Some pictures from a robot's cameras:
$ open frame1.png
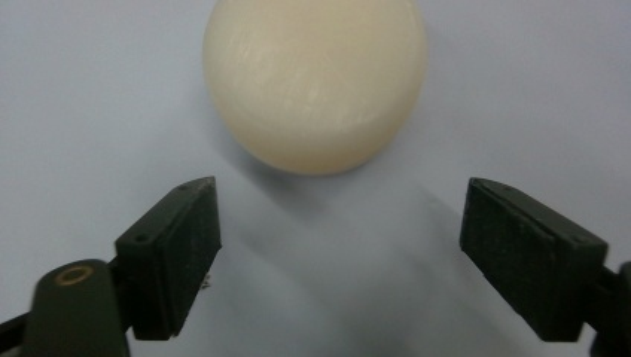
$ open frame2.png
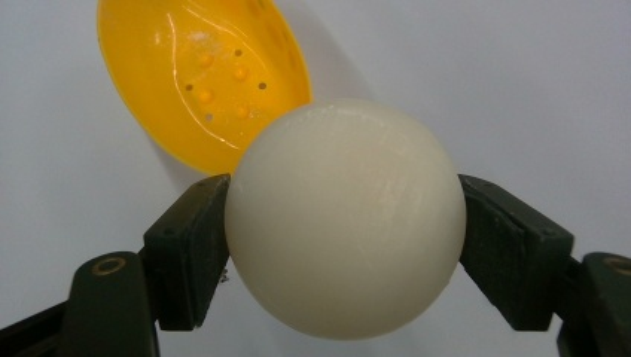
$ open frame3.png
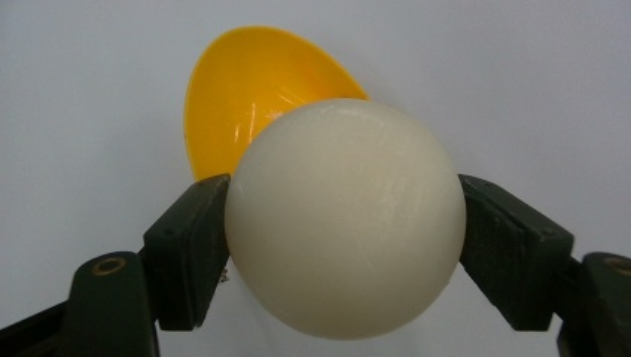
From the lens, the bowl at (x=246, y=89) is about 15.0 cm away.
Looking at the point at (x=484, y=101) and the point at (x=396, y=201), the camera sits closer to the point at (x=396, y=201).
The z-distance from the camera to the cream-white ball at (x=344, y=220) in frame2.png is 7.9 cm.
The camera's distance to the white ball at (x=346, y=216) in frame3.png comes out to 7.9 cm.
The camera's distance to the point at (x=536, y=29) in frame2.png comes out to 18.9 cm.
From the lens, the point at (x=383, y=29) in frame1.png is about 8.4 cm away.
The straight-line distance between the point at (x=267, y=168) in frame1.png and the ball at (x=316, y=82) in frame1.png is 4.3 cm.
